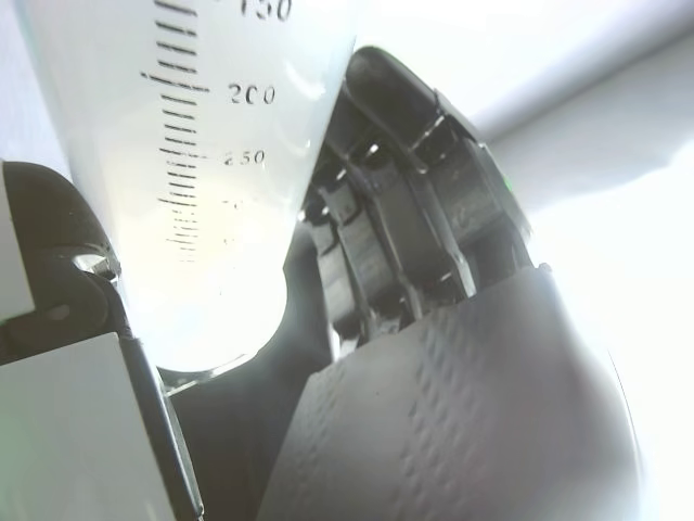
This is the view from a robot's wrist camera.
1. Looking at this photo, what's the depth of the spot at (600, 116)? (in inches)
~13.2 in
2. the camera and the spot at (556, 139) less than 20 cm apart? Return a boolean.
False
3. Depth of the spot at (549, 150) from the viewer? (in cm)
~36.3 cm
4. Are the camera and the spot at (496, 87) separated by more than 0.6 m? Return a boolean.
False
